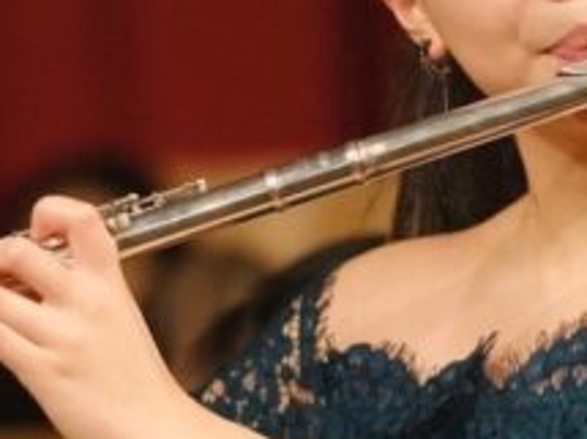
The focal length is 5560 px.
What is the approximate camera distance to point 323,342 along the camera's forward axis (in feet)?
12.0

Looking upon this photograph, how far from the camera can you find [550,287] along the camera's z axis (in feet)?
11.3

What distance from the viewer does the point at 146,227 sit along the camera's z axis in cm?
320

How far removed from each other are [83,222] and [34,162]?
22.4ft

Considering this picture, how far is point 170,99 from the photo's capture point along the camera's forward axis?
9697mm

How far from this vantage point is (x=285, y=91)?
9578 millimetres

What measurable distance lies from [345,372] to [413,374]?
0.10 meters

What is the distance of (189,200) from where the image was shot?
10.6 feet

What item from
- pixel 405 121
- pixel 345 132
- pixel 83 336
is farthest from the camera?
pixel 345 132

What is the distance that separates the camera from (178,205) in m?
3.24

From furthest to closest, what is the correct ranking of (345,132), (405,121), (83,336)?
(345,132), (405,121), (83,336)

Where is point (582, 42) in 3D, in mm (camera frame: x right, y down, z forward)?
(167, -102, 3199)

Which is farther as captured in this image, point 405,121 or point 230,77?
point 230,77

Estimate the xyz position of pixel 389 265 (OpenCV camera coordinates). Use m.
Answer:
(0.06, 0.03, 3.73)

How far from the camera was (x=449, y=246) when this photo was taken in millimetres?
3704

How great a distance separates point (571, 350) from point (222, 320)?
1636mm

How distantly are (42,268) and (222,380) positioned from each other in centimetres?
73

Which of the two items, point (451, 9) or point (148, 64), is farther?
point (148, 64)

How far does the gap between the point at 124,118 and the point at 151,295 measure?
2676 mm

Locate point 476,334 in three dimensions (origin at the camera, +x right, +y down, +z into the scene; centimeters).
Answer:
(11, 7, 348)

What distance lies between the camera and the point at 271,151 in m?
9.66

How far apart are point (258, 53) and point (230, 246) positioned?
2001 millimetres

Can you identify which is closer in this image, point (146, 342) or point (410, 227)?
point (146, 342)
